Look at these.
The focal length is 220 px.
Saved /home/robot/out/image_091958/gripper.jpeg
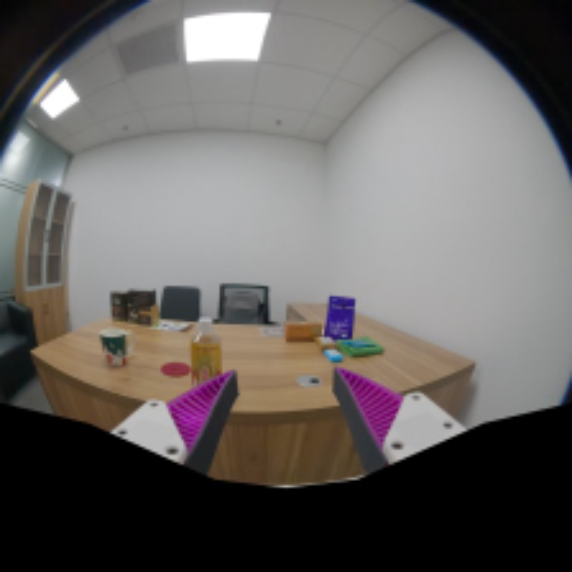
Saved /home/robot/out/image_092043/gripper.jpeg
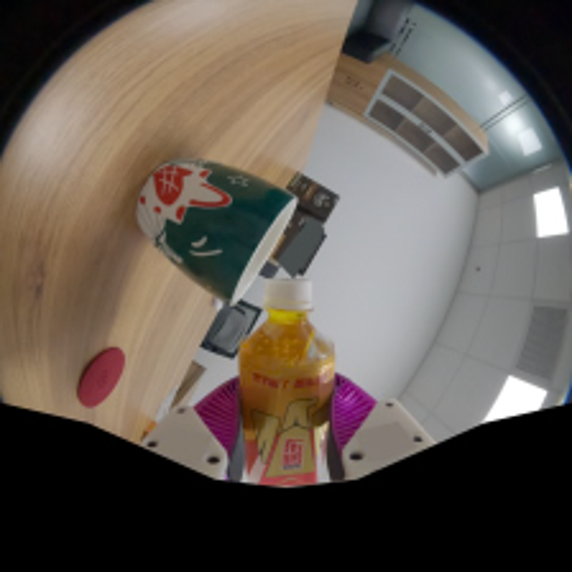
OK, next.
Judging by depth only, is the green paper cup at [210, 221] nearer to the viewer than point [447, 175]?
Yep.
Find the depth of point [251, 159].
Close to 27.0 cm.
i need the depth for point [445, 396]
That's 135.8 cm.
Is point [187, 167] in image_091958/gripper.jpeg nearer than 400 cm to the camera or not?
Yep.
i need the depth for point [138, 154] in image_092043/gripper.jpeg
Maybe 9.5 cm.
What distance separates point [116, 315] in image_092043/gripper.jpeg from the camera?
15.9 cm or so.
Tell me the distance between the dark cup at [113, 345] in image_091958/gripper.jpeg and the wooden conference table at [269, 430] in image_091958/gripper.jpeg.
Approximately 45.8 cm.
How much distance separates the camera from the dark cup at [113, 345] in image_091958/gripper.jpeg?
Around 44.5 cm.
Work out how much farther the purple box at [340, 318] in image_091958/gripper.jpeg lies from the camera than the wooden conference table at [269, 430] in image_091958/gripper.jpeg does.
51.4 cm behind.
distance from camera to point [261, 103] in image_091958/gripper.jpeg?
Somewhere near 154.2 cm.
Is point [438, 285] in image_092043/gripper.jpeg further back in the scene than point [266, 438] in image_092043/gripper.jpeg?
Yep.
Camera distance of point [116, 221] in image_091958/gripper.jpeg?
It's about 175.4 cm away.
